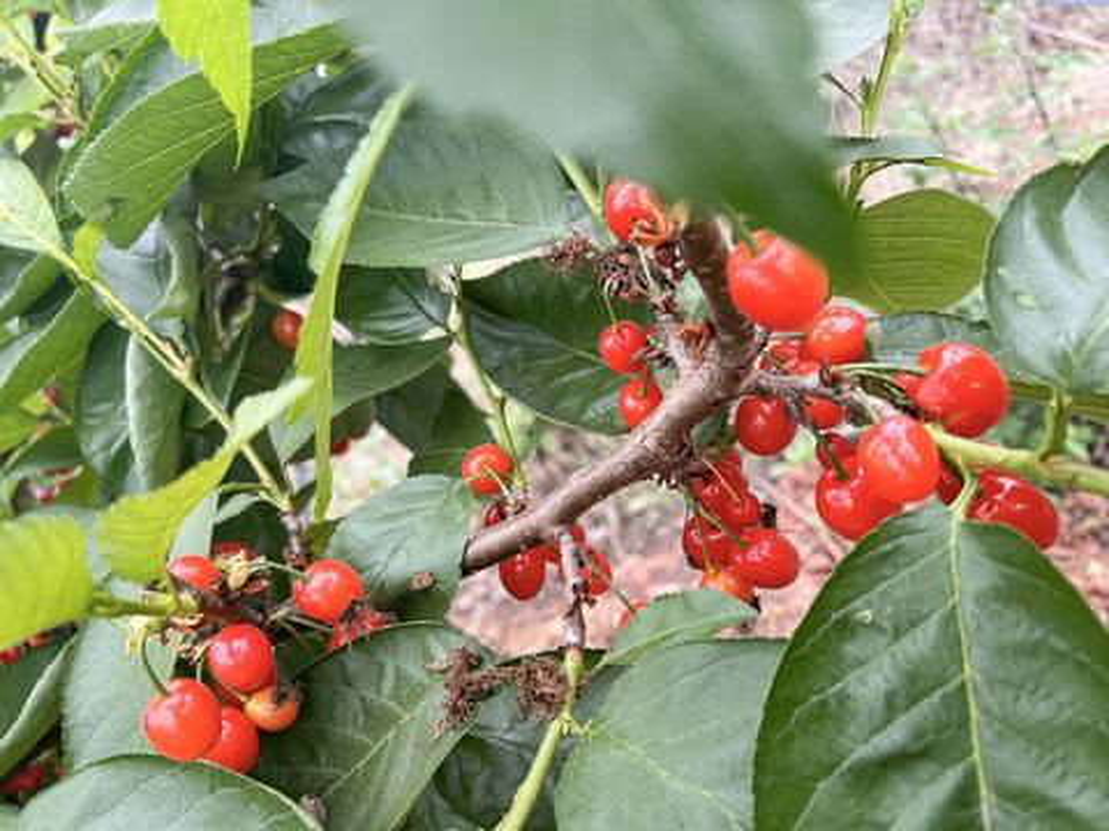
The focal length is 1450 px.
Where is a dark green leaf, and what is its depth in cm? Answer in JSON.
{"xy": [440, 195], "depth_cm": 41.7}
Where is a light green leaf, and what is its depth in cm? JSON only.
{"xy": [331, 275], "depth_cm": 26.8}
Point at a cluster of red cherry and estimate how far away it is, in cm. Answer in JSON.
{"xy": [246, 661], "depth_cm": 35.8}
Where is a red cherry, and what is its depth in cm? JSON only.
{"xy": [777, 282], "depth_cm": 28.1}
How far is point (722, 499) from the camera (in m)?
0.408
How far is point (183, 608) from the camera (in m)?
0.349
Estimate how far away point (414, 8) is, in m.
0.202
